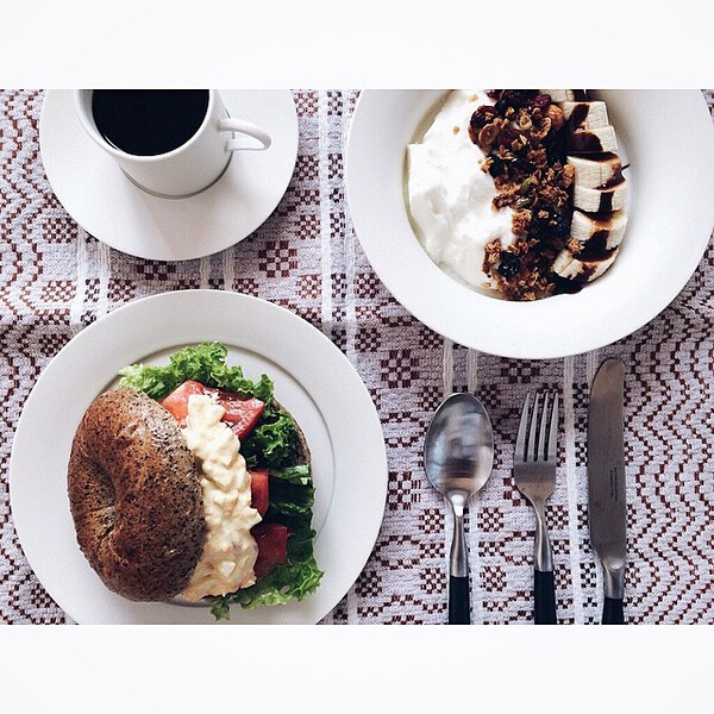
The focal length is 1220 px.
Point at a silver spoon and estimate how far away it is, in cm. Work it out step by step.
Location: (459, 478)
Opposite edges: (457, 624), (459, 393)
Span in the image = sqrt((459 - 457)^2 + (624 - 393)^2) = 231 px
Real span ≈ 13.9 cm
Distance from the camera = focal length * real span / span in the image = 1220 * 13.9 / 231 = 73.4 cm
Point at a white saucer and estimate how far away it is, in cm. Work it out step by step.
Location: (170, 215)
Opposite edges: (54, 189), (289, 177)
Span in the image = sqrt((289 - 54)^2 + (189 - 177)^2) = 235 px
Real span ≈ 14.1 cm
Distance from the camera = focal length * real span / span in the image = 1220 * 14.1 / 235 = 73.2 cm
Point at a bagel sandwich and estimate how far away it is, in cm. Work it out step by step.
Location: (194, 486)
Opposite edges: (120, 371), (277, 602)
Span in the image = sqrt((277 - 120)^2 + (602 - 371)^2) = 279 px
Real span ≈ 15.3 cm
Distance from the camera = focal length * real span / span in the image = 1220 * 15.3 / 279 = 66.9 cm
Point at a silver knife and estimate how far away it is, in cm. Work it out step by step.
Location: (607, 483)
Opposite edges: (607, 359), (612, 624)
Span in the image = sqrt((612 - 607)^2 + (624 - 359)^2) = 265 px
Real span ≈ 16.0 cm
Distance from the camera = focal length * real span / span in the image = 1220 * 16.0 / 265 = 73.7 cm
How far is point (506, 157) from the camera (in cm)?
71.1
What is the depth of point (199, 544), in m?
0.66
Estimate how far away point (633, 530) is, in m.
0.74
